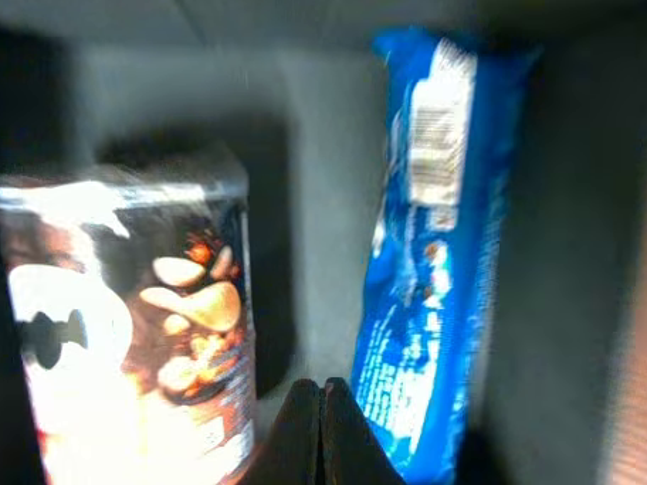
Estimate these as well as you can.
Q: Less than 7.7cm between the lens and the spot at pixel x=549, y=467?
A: No
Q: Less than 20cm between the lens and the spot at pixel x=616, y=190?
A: Yes
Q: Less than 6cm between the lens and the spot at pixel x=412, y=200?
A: No
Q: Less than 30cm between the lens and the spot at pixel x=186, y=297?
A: Yes
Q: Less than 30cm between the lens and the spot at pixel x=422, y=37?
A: Yes
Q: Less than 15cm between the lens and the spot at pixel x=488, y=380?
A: No
